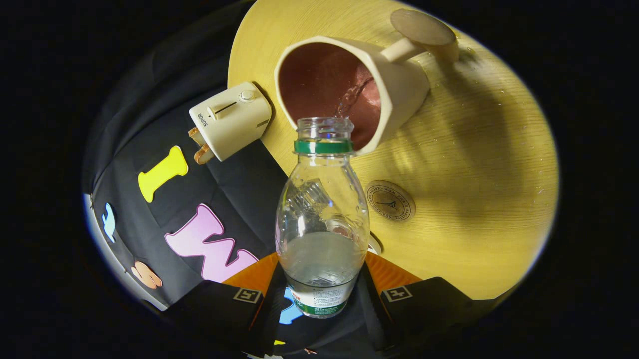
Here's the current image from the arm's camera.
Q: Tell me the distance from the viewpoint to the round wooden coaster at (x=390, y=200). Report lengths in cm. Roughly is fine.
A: Maybe 27 centimeters.
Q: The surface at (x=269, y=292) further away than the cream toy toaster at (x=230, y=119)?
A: nope
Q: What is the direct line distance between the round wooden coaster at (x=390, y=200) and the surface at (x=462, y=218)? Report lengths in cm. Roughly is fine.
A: That's roughly 14 centimeters.
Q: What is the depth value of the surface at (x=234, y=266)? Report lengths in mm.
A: Close to 519 millimeters.
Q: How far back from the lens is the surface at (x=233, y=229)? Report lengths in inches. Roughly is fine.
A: Roughly 21 inches from the viewpoint.
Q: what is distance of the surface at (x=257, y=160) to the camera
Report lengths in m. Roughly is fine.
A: Depth: 0.60 meters.
